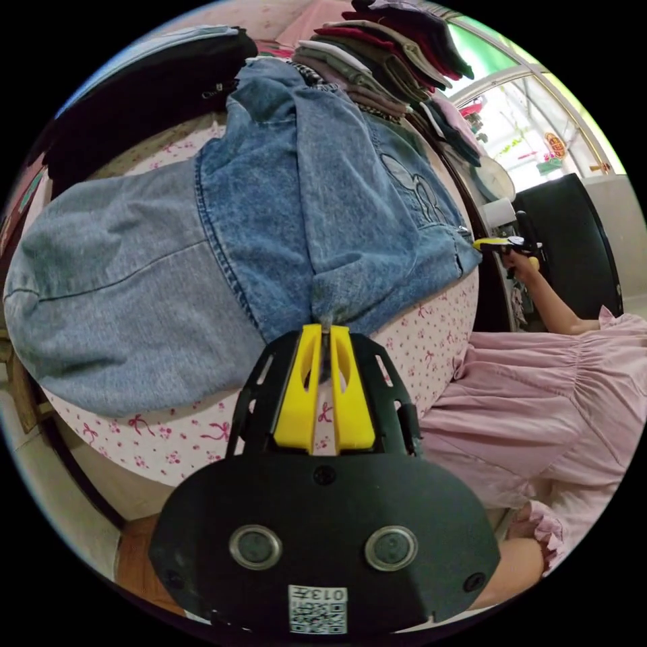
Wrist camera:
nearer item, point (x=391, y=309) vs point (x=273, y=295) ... point (x=273, y=295)
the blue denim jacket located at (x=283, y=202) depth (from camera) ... 201 millimetres
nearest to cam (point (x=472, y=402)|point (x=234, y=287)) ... point (x=234, y=287)
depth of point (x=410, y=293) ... 272 millimetres
